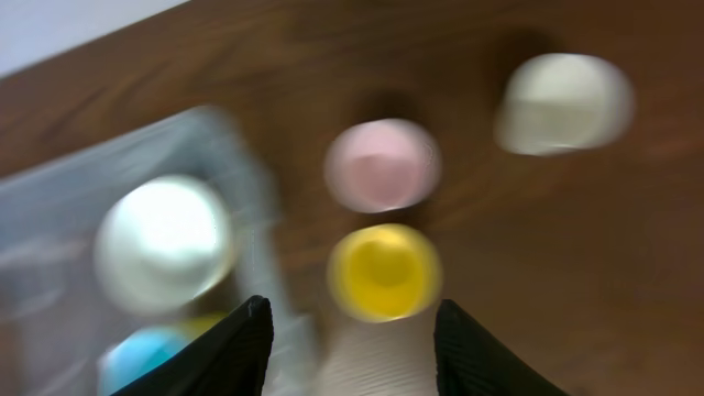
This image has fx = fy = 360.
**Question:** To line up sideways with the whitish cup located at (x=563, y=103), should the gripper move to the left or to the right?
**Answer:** Right.

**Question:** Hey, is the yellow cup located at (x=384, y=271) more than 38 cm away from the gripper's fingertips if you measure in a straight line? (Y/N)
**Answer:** N.

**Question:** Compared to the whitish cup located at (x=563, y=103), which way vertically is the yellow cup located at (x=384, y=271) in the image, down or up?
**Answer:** Down.

